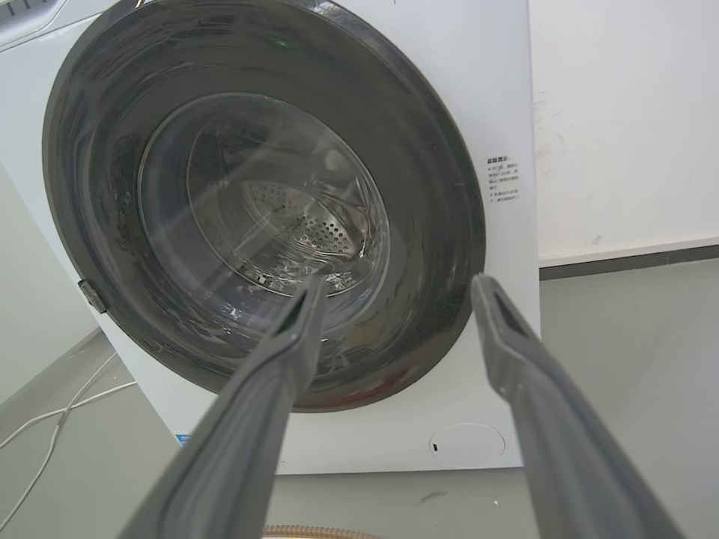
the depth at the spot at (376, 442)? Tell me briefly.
It's 0.58 m away.
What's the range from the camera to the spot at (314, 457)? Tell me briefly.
Approximately 0.64 m.
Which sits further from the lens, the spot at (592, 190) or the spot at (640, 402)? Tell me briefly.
That's the spot at (592, 190).
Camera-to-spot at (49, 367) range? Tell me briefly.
1.27 m from the camera.
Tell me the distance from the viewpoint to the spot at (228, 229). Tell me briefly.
The spot at (228, 229) sits about 0.50 m away.
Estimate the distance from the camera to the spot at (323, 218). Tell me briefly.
Maybe 0.46 m.
